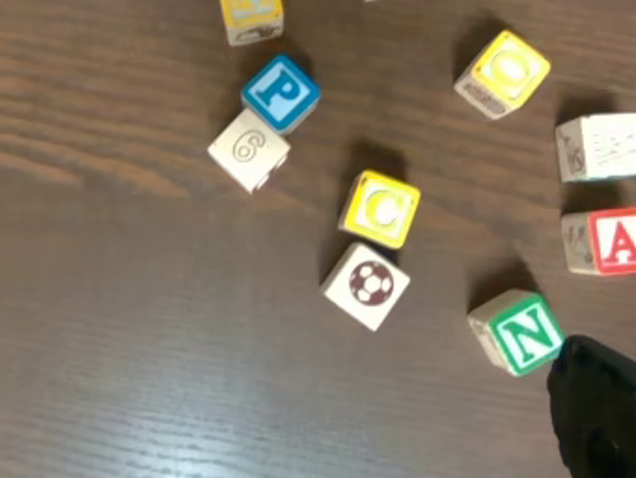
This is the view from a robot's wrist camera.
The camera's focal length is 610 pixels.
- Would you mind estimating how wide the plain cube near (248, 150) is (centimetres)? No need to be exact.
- About 3 centimetres.
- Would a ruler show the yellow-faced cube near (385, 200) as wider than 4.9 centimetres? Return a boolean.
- False
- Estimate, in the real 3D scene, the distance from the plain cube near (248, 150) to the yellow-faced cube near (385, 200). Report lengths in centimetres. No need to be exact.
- About 7 centimetres.
